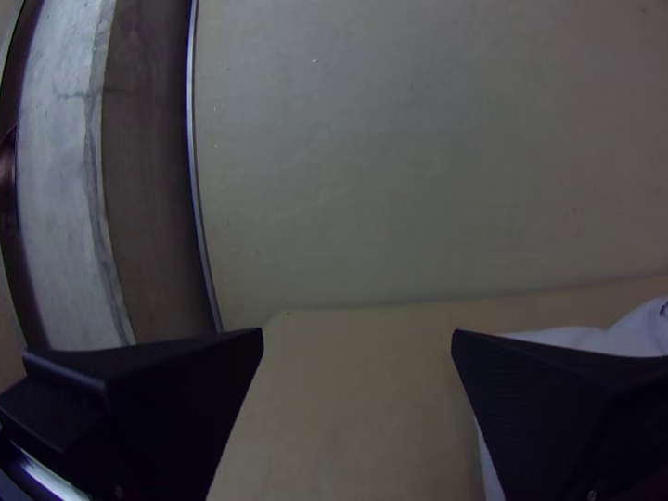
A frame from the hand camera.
the spot at <354, 152> z distance from camera ... 53.5 cm
range to the spot at <313, 387> ... 31.4 cm
the spot at <164, 318> z distance from camera ... 54.9 cm
which farther the spot at <263, 202> vs the spot at <235, 371> ... the spot at <263, 202>
depth to the spot at <363, 309> ... 50.2 cm
direct distance the spot at <164, 318>–the spot at <363, 309> ... 37.9 cm
the spot at <611, 109> depth ... 40.9 cm
